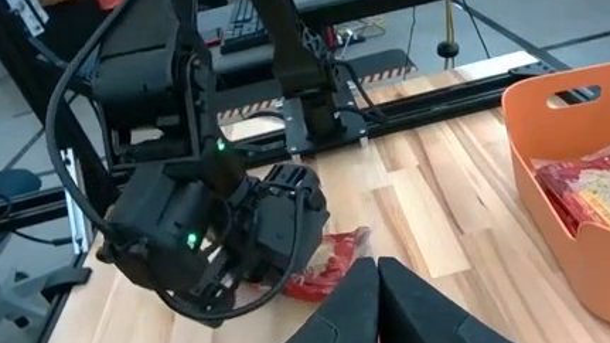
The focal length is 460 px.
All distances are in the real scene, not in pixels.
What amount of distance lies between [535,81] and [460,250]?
0.203 metres

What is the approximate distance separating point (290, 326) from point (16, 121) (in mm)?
4144

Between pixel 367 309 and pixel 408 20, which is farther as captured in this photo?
pixel 408 20

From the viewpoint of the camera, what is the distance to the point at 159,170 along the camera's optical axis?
1.009 feet

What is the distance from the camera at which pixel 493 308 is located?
39.9 cm

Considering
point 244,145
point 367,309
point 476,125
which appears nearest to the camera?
point 367,309

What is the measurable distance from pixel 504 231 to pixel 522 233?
1.9 cm

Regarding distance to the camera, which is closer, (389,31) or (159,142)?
(159,142)

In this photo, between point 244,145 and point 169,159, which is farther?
point 244,145

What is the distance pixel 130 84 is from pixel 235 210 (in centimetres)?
11.9

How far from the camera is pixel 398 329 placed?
0.259ft

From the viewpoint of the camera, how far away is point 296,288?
466mm

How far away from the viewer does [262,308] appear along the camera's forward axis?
1.549 ft

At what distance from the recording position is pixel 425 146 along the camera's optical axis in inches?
25.61

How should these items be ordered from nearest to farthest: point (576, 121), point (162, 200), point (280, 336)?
1. point (162, 200)
2. point (280, 336)
3. point (576, 121)

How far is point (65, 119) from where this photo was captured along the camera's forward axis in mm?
663

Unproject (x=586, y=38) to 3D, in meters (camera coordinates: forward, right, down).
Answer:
(2.725, 1.730, -0.813)

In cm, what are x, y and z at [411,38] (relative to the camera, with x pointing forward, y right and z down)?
(316.0, 73.6, -90.9)

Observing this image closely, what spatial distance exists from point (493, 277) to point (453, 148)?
0.243m

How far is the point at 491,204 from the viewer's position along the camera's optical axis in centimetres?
51.6

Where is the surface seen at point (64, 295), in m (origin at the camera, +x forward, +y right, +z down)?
(0.574, -0.295, 0.153)

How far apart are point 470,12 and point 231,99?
3002 mm

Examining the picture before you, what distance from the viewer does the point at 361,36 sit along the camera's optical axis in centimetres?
341.4
